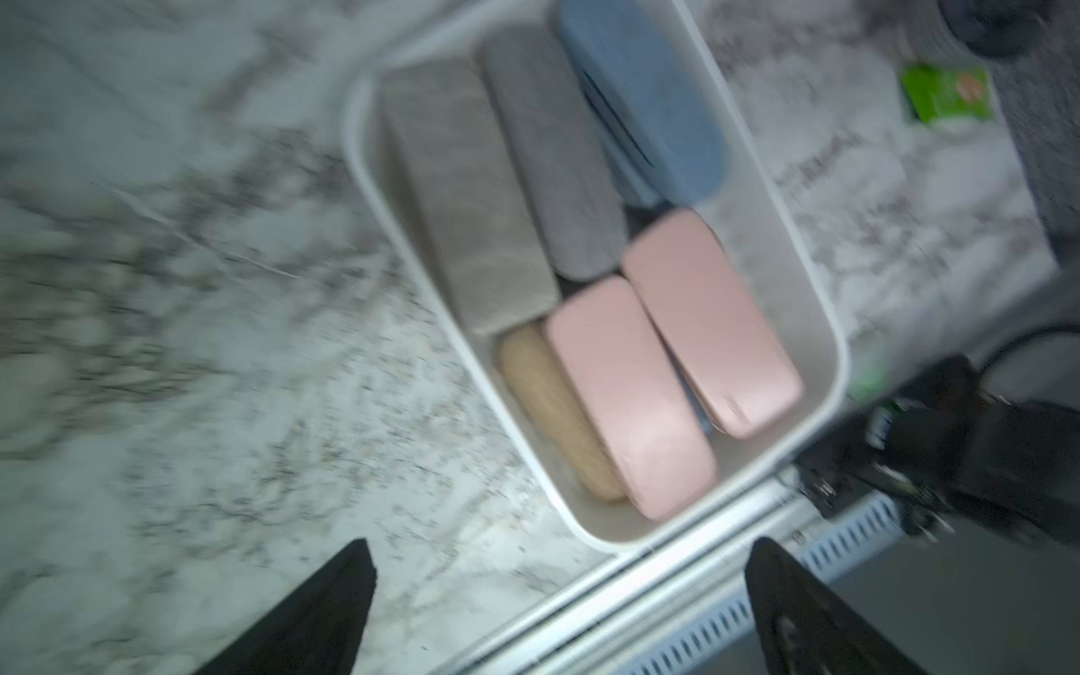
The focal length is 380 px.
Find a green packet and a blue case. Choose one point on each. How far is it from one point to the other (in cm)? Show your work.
Green packet: at (943, 92), depth ≈ 34.0 cm
Blue case: at (643, 94), depth ≈ 25.2 cm
Difference across the image ≈ 29.8 cm
Depth difference = 34.0 - 25.2 = 8.8 cm
Straight-line distance = √(difference across the image² + depth difference²) = √(29.8² + 8.8²) = 31.1 cm
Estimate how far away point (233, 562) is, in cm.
30.2
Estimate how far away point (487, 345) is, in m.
0.284
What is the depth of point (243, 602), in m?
0.305
